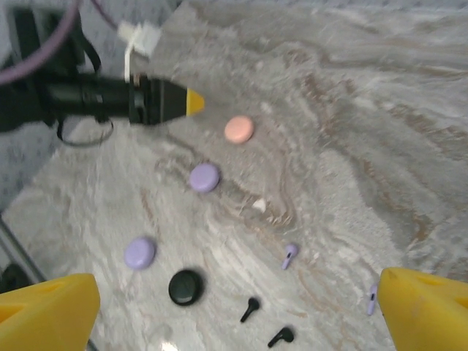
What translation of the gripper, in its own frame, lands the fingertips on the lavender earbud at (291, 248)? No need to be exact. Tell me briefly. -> Go 7 cm right, 17 cm down and 22 cm forward.
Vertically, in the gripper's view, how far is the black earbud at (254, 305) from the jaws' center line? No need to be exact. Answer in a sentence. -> In end-effector coordinates, the vertical delta from the gripper's pointing axis to the black earbud at (254, 305) is 22 cm down.
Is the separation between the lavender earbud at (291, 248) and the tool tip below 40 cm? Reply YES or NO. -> YES
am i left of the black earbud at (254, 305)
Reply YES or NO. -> YES
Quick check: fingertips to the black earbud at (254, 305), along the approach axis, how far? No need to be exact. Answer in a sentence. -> Projected onto the approach axis, the distance from the fingertips to the black earbud at (254, 305) comes to 17 cm.
